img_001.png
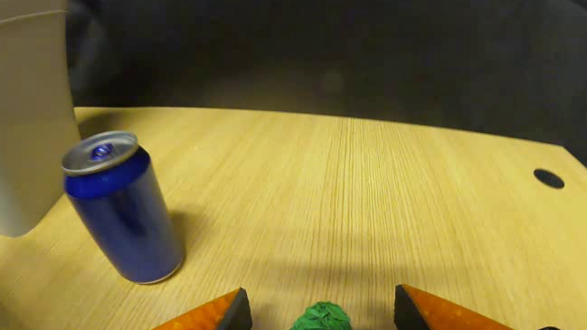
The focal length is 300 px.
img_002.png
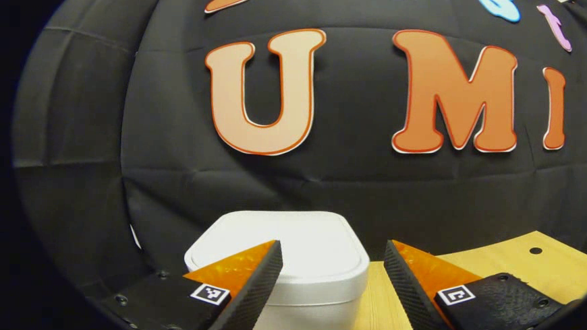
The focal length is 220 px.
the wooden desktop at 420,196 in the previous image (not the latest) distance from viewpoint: 294 millimeters
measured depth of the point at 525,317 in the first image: 142 millimeters
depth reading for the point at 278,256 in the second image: 152 millimeters
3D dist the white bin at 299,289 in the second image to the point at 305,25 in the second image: 570 millimeters
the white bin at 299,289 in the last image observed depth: 199 millimeters
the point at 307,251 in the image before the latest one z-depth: 231 millimeters
